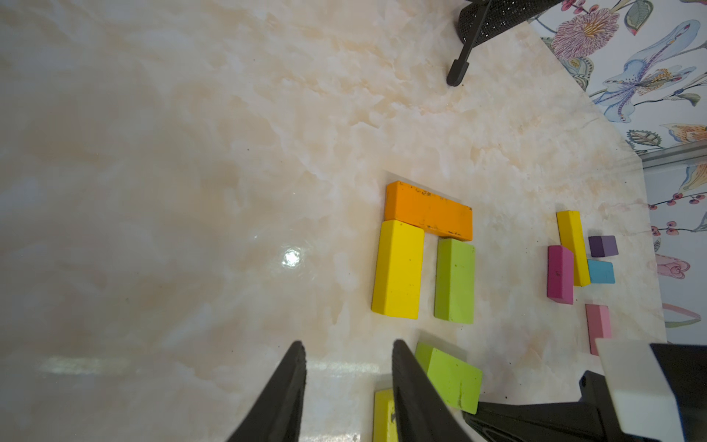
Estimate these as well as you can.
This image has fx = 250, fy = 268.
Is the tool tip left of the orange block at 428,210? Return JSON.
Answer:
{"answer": true}
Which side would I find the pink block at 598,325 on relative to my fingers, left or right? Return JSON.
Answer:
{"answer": "right"}
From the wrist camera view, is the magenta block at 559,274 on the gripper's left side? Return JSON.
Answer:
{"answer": false}
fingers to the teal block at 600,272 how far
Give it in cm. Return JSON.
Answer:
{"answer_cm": 43.1}
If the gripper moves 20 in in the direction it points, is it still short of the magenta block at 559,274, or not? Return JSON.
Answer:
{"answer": false}
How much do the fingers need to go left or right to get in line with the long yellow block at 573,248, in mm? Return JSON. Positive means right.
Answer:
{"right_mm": 285}
